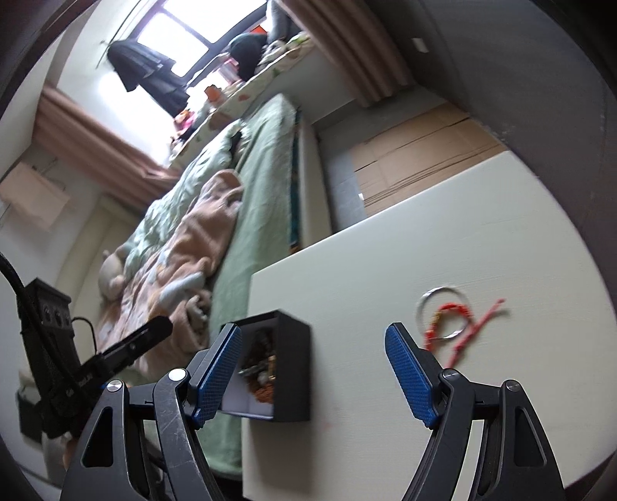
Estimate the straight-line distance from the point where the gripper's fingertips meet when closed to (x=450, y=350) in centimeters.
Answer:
13.1

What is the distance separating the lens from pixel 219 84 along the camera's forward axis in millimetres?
1720

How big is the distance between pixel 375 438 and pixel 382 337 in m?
0.102

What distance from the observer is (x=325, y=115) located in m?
1.467

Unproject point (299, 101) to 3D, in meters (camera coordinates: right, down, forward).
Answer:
(-0.086, -1.135, 1.360)

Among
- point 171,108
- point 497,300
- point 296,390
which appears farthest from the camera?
point 171,108

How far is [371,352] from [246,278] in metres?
0.273

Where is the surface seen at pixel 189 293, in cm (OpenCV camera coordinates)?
(-24.8, 5.6, 43.4)

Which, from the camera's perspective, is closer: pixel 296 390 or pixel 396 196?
pixel 296 390

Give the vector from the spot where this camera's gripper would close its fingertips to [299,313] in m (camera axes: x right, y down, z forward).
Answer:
(-0.017, 0.025, 0.171)

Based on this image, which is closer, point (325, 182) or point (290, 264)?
point (290, 264)

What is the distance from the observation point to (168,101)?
4.680ft

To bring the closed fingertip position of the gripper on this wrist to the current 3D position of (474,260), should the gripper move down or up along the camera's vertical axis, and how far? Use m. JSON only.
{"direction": "up", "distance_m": 0.042}

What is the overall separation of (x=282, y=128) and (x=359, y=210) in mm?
482

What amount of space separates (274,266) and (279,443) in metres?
0.261

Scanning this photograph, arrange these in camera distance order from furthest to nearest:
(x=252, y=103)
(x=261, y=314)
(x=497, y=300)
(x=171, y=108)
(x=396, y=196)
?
1. (x=171, y=108)
2. (x=252, y=103)
3. (x=396, y=196)
4. (x=261, y=314)
5. (x=497, y=300)

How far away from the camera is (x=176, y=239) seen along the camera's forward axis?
54.5 centimetres

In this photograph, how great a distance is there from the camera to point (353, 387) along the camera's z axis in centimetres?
21.1

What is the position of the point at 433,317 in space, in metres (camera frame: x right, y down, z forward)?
(0.112, 0.048, 0.197)

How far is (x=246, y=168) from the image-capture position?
2.421ft

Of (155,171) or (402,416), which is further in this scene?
(155,171)

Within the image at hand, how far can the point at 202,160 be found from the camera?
83.8 cm

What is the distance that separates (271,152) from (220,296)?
1.712 feet

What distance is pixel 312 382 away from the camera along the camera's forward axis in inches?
9.46

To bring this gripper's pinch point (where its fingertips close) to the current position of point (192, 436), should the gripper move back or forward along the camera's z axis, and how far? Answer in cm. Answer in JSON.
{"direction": "back", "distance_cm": 8.1}

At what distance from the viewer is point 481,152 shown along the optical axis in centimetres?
69.0

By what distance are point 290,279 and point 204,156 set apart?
81.5cm
